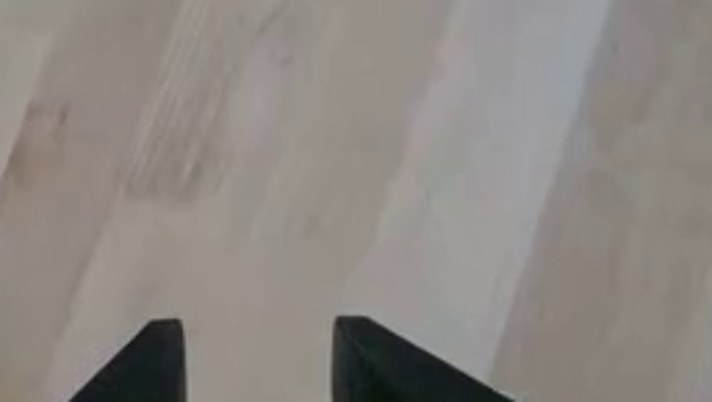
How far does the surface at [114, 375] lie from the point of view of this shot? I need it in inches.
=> 3.4 in
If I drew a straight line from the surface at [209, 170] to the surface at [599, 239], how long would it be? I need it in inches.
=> 4.9 in
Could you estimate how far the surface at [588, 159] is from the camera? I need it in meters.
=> 0.290 m
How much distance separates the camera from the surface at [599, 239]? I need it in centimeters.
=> 28.5 cm
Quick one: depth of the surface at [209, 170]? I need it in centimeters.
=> 30.7 cm
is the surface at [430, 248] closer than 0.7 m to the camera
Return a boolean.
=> true
